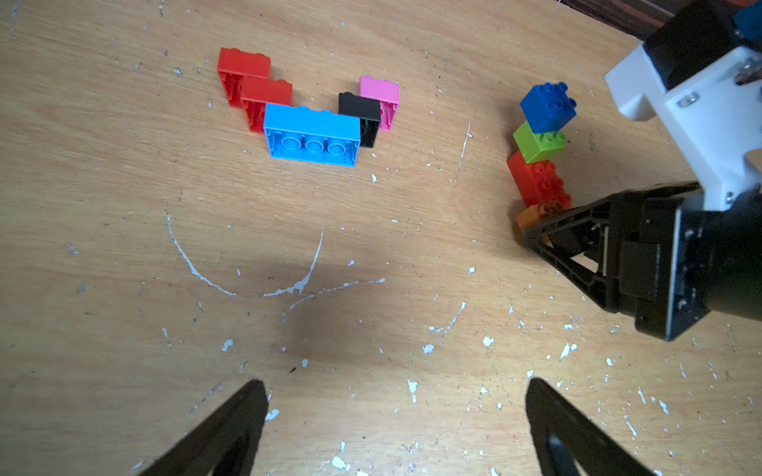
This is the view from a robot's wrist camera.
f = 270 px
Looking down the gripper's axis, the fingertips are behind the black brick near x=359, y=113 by 0.154 m.
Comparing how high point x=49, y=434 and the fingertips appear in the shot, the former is lower.
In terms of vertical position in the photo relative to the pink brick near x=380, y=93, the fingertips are further down.
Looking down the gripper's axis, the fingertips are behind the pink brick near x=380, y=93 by 0.173 m.
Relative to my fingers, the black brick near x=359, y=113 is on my left.
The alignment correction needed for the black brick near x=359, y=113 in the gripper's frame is 0.022 m to the left and 0.077 m up.
